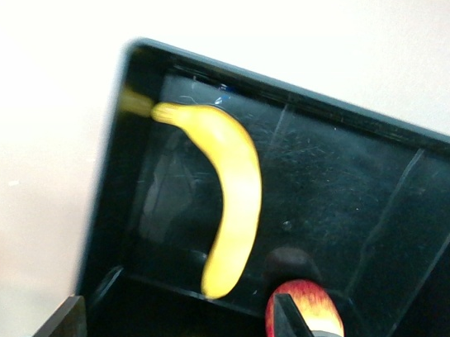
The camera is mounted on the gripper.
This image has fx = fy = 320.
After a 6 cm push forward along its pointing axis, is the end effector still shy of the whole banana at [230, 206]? yes
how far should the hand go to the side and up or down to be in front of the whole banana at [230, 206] right by 3.5 cm, then up by 3.0 cm
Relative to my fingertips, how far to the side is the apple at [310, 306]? right by 10.7 cm
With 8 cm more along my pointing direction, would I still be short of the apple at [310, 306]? yes
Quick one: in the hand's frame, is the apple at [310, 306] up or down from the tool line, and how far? down by 5.9 cm
